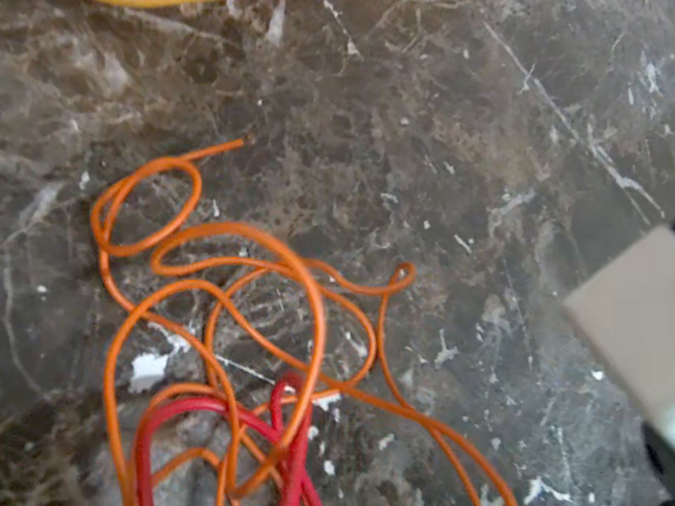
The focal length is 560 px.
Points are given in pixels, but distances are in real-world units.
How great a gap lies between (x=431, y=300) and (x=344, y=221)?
44mm

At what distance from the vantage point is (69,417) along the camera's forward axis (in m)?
0.108

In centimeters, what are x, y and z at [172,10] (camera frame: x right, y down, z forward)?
(-4.6, -6.3, 14.6)

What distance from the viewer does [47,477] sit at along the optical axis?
0.336 feet

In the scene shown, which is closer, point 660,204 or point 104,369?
point 104,369

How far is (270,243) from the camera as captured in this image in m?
0.150

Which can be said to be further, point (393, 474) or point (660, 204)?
point (660, 204)

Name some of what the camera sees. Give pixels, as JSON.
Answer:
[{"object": "red cable", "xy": [146, 484]}]

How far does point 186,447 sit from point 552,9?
0.297 m

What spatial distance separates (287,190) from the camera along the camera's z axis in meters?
0.165

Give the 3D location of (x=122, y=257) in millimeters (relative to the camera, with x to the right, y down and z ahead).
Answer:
(-51, 1, 123)

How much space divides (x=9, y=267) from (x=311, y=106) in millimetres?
106

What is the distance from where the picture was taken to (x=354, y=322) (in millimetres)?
174

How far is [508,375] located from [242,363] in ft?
0.397

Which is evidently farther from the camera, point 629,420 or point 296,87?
point 629,420

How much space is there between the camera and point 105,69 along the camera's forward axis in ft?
0.421

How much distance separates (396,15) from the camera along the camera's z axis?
223 millimetres

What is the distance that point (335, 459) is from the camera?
159 mm
